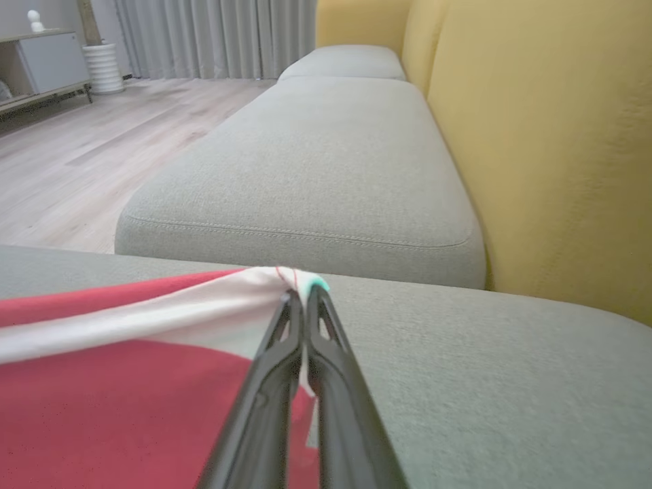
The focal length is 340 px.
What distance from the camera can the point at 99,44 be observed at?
2.686m

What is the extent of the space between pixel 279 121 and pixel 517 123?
467 millimetres

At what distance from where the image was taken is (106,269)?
31.1cm

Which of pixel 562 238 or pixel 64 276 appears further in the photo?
pixel 562 238

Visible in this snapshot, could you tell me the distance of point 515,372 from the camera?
0.239 m

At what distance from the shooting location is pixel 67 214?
1.132 meters

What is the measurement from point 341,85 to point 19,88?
2.290 metres

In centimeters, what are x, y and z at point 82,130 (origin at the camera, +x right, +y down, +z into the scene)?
(-148.0, -70.1, 196.5)

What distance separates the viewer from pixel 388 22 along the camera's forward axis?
2.250 metres

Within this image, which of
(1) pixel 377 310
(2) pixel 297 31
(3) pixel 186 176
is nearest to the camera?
(1) pixel 377 310

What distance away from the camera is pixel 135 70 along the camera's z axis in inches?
131.35

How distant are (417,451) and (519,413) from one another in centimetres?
7.7

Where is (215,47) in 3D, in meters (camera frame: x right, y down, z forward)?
(-1.034, -1.843, 3.182)

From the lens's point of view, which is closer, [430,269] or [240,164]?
[430,269]

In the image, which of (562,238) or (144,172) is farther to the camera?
(144,172)

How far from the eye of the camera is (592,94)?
0.343 meters

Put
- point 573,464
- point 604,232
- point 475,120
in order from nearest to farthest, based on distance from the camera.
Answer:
1. point 573,464
2. point 604,232
3. point 475,120

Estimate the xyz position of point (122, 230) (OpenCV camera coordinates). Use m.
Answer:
(-0.311, -0.022, 0.492)

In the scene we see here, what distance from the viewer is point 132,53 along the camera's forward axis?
326.0cm

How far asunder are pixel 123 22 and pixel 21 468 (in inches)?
161.93

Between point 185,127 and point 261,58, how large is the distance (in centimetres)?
162.0

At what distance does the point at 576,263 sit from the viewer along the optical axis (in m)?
0.384

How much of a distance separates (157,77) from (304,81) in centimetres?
293.8
